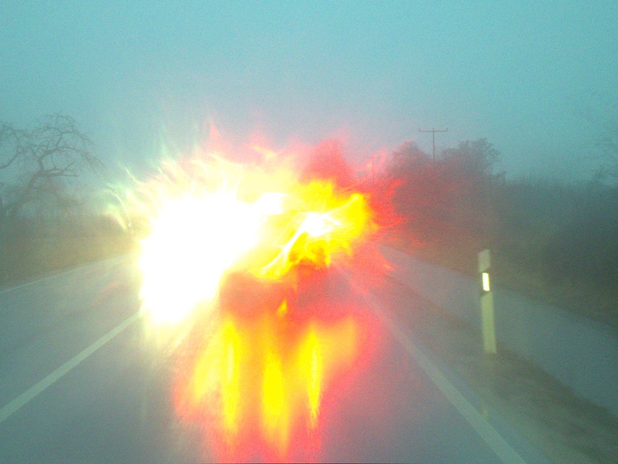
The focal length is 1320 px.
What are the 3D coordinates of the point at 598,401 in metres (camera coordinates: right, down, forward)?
(2.48, 1.44, 11.36)

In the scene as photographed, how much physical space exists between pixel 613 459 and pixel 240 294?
12.3 metres

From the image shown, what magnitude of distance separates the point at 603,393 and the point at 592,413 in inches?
45.7

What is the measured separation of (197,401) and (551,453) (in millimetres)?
3271

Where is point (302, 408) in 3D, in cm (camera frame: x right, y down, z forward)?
(-10, 268, 2025)

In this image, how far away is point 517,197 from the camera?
44.2m

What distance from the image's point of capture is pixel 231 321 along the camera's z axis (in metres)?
20.3

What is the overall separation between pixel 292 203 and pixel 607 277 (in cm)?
793

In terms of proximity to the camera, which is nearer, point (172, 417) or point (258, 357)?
point (172, 417)

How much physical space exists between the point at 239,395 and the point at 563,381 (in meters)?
8.58

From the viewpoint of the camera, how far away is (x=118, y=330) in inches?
611

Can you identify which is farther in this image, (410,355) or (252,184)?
(252,184)

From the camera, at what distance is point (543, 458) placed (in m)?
8.35

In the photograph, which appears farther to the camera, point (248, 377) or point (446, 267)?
point (248, 377)

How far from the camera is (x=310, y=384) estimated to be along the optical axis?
20.3m

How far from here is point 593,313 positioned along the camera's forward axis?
21.3 m

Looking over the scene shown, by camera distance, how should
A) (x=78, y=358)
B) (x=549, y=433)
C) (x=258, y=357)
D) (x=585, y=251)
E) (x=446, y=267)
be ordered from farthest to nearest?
(x=585, y=251)
(x=258, y=357)
(x=446, y=267)
(x=78, y=358)
(x=549, y=433)

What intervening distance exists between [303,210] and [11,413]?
11.0m

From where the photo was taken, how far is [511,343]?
1385cm

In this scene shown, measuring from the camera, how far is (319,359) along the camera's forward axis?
20.4 meters

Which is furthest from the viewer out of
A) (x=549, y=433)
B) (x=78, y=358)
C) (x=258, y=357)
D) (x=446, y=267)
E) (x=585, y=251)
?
(x=585, y=251)

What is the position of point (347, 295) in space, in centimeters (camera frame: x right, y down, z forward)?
(58, 97, 2035)

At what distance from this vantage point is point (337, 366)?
20.4 metres
